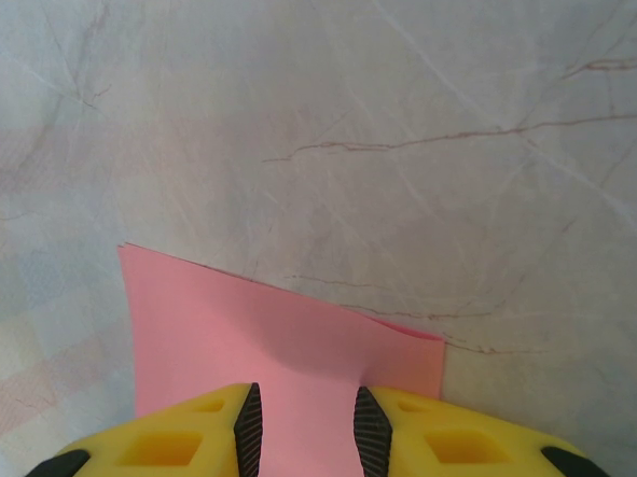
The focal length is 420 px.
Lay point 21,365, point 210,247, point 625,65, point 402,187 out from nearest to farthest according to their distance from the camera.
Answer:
1. point 625,65
2. point 402,187
3. point 210,247
4. point 21,365

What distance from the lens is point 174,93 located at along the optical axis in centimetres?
9.5

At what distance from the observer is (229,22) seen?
8.2 cm

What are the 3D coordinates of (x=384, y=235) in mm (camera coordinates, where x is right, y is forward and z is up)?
(12, 78, 1)

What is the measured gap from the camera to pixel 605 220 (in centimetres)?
5.9

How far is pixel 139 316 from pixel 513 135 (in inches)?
4.65

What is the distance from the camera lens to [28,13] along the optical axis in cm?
11.7

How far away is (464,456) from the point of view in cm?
7.2

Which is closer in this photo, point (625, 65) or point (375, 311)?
point (625, 65)

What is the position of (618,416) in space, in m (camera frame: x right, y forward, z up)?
(0.046, 0.065, -0.027)

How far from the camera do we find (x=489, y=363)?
0.07 m

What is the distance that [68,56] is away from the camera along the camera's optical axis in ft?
0.37

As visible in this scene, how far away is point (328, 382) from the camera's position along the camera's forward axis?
0.316 feet

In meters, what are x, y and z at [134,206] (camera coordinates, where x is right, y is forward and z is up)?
(-0.052, 0.117, 0.009)

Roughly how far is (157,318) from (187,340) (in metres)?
0.01

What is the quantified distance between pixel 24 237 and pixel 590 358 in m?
0.19

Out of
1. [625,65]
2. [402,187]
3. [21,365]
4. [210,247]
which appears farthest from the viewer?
[21,365]

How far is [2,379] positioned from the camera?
24.1 centimetres

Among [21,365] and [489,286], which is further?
[21,365]

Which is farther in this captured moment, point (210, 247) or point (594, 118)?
point (210, 247)

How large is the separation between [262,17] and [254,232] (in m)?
0.04

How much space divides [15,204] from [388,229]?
0.503 feet

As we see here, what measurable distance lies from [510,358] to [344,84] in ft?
0.18
